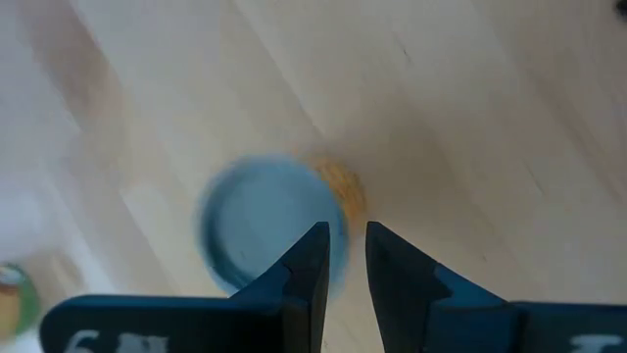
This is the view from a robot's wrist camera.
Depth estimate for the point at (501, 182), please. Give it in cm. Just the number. 14.9
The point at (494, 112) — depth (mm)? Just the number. 147
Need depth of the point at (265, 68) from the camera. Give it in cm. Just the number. 17.7
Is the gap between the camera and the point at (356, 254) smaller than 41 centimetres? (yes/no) yes
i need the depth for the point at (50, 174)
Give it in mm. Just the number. 235
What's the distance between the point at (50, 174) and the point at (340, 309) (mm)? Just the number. 234
